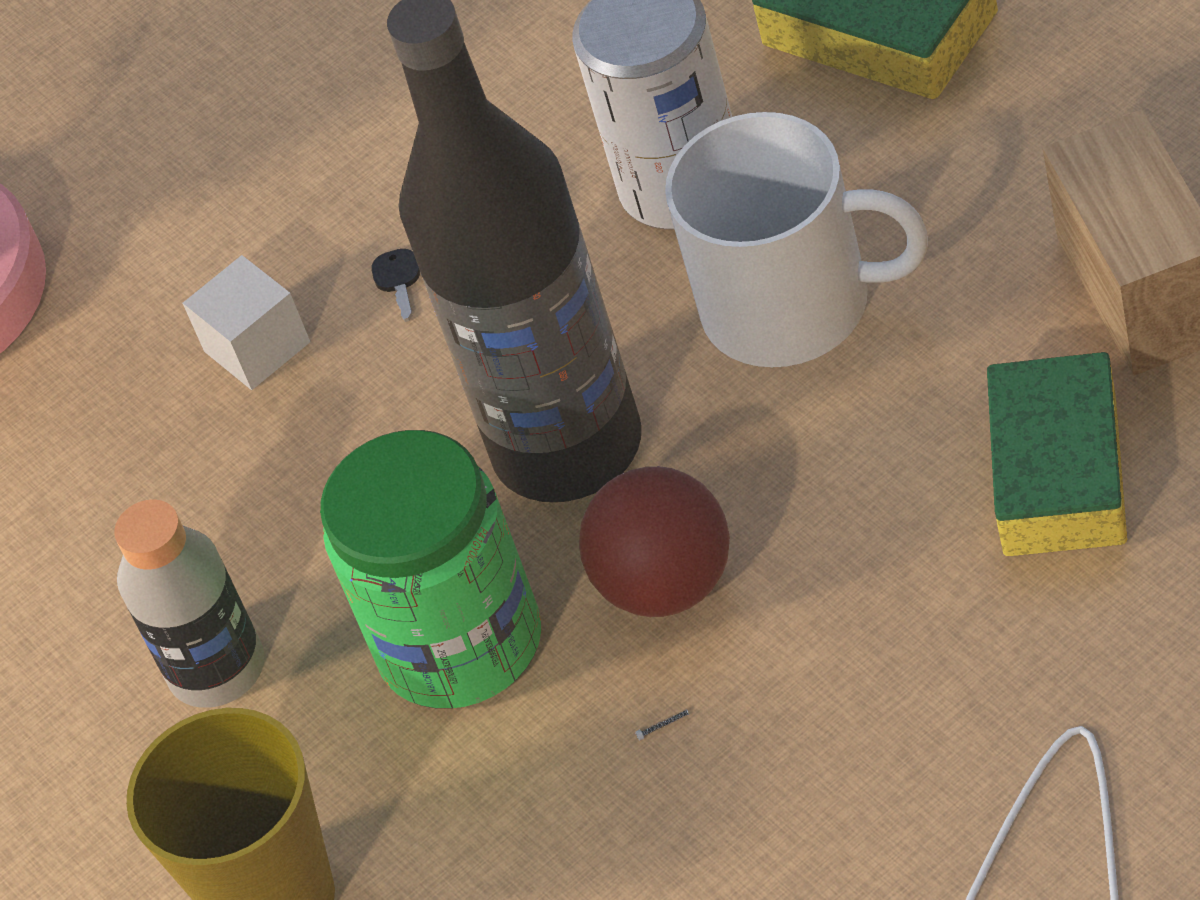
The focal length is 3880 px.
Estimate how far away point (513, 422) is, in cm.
182.1
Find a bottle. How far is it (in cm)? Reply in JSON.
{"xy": [509, 275], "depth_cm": 173.6}
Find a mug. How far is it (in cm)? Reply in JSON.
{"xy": [790, 271], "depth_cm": 183.7}
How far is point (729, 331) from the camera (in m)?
1.881
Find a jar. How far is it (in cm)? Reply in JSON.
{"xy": [430, 569], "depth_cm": 172.2}
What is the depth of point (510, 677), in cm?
179.8
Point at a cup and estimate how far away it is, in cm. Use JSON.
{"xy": [229, 807], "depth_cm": 175.1}
